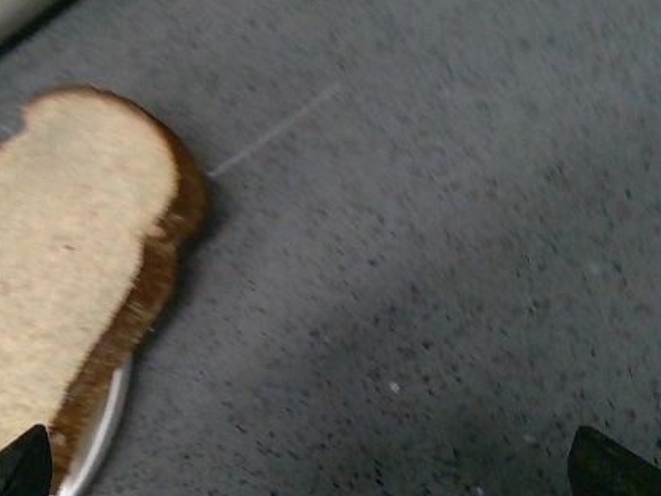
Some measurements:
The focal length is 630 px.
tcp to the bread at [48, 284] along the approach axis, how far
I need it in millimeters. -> About 126 millimeters.
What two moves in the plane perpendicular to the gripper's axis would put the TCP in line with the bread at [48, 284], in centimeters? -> Left 8.0 centimeters and down 4.0 centimeters.
